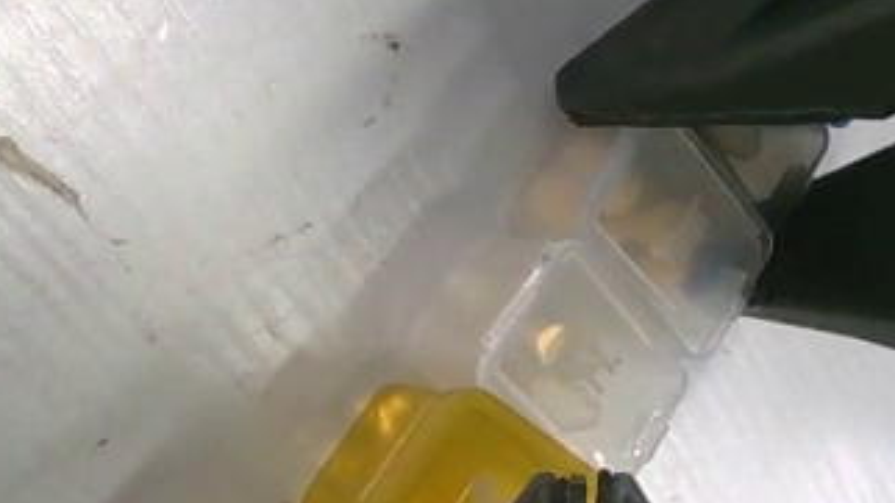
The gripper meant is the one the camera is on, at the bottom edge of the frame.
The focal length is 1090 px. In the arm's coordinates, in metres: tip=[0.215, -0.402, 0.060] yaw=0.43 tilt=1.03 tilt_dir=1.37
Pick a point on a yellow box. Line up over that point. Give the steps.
Yellow box: pixel (407, 476)
Going straight down, the gripper lands at: (508, 472)
Error right in the image ≈ -0.015 m
Error up in the image ≈ 0.000 m
Image right, in the arm's axes = (cos(yaw), sin(yaw)) = (cos(0.43), sin(0.43)) = (0.909, 0.417)
Image up, in the arm's axes = (-sin(yaw), cos(yaw)) = (-0.417, 0.909)
Move = error right × image right + error up × image up = -0.015 × (0.909, 0.417) + 0.000 × (-0.417, 0.909) = (-0.014, -0.006) m
New position = tip + move = (0.215, -0.402) + (-0.014, -0.006) = (0.201, -0.408) m
Length of the move = √((-0.014)² + (-0.006)²) = 0.015 m
Lined up already (within 0.02 m)? 0.015 < 0.02, so yes
